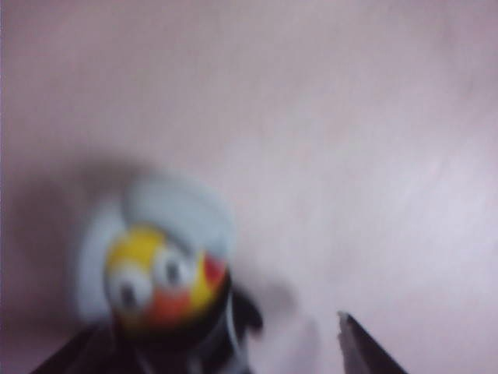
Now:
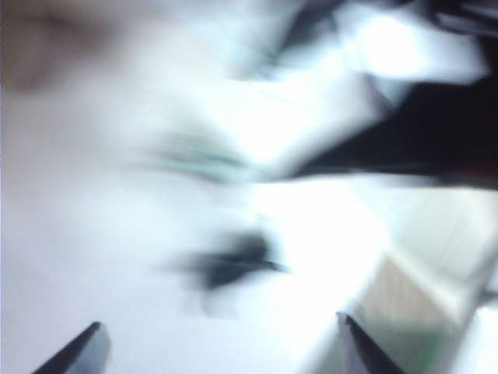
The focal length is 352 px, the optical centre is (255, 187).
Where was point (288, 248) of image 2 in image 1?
out of view
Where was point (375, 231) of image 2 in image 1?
out of view
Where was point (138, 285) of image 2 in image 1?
out of view
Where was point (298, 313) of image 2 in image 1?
out of view
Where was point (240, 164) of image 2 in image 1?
out of view
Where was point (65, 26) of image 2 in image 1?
out of view
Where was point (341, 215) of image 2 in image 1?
out of view
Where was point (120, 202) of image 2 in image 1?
out of view
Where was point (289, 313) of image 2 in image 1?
out of view
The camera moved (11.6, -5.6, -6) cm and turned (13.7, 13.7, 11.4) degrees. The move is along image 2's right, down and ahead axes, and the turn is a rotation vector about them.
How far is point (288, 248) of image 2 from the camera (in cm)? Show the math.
In image 1: out of view, so can't triangulate
Estimated depth ≈ 23.8 cm
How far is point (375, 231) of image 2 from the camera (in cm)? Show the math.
In image 1: out of view, so can't triangulate
Estimated depth ≈ 26.9 cm
